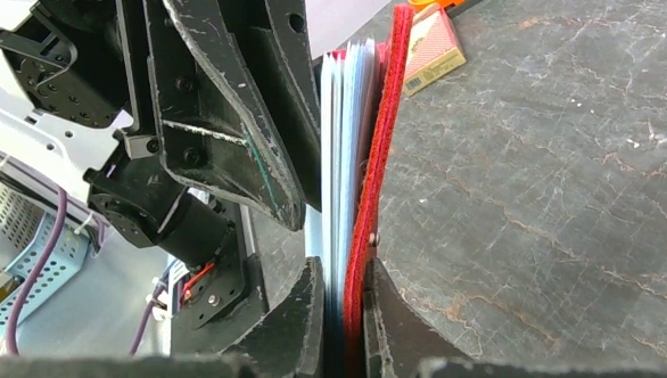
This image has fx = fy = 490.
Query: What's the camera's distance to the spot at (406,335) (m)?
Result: 0.085 meters
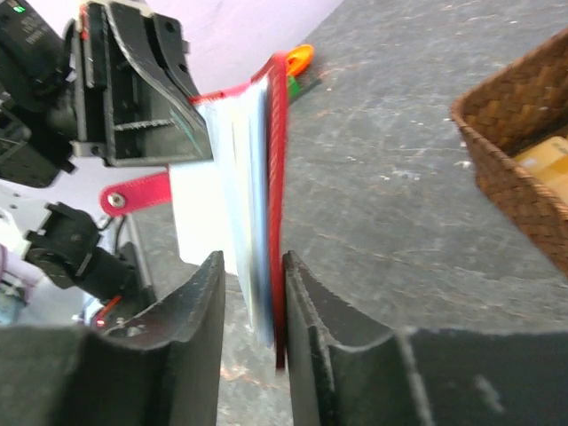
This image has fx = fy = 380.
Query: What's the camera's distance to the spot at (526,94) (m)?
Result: 0.283 meters
